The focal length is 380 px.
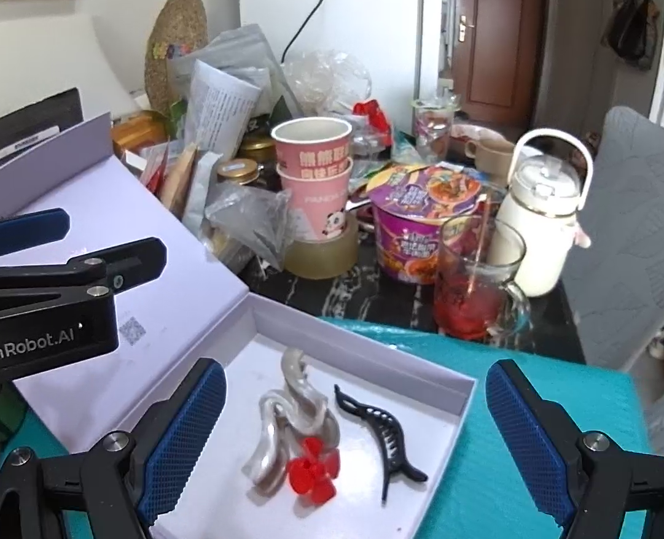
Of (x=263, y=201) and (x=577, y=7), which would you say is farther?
(x=577, y=7)

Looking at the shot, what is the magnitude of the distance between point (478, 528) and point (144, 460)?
258 millimetres

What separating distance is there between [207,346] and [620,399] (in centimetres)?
38.9

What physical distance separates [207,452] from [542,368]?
31.4 centimetres

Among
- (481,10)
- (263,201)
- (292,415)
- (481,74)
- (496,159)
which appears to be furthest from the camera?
(481,74)

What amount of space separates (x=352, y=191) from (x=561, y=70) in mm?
3138

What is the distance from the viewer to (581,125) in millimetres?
2260

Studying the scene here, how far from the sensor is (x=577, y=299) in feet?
1.975

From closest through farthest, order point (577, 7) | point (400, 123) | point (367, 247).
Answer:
point (367, 247), point (400, 123), point (577, 7)

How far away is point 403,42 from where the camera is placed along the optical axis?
757 mm

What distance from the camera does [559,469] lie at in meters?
0.066

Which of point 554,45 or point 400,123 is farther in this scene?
point 554,45

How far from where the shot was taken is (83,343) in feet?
0.293

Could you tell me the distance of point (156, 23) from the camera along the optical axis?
42.7cm

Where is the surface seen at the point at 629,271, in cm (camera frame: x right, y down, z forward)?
(49.9, 0.7, 49.4)

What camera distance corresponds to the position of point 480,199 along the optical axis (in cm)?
39.8

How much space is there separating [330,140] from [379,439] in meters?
0.282

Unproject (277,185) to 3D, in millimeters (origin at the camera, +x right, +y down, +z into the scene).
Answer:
(-79, -121, 534)

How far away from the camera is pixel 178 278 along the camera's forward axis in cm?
32.3

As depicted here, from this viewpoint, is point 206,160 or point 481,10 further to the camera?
point 481,10

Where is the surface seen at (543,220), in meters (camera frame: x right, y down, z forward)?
(0.221, -0.050, 0.352)

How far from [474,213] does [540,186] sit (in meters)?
0.079

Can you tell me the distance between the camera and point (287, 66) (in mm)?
602
